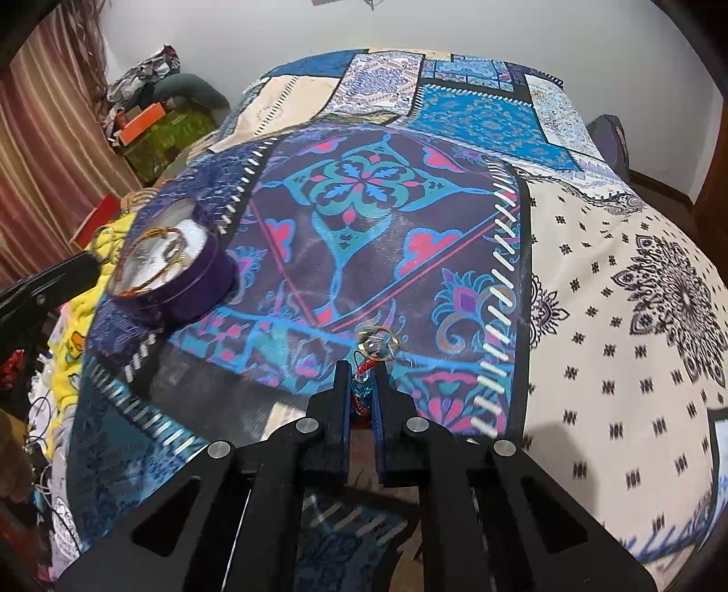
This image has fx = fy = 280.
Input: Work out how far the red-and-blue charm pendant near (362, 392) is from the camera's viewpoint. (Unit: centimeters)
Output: 11.2 cm.
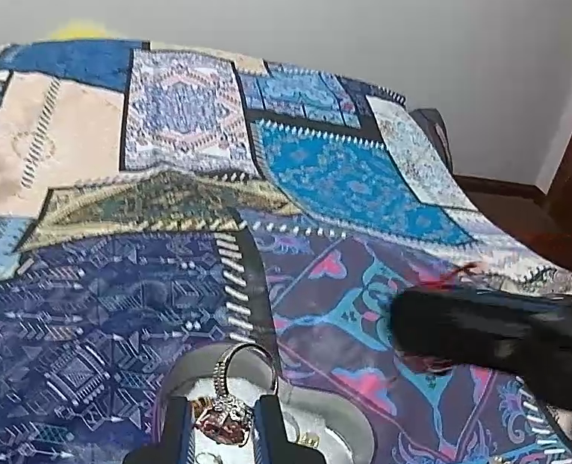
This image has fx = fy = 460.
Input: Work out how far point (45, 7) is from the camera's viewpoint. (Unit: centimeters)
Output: 111.8 cm.
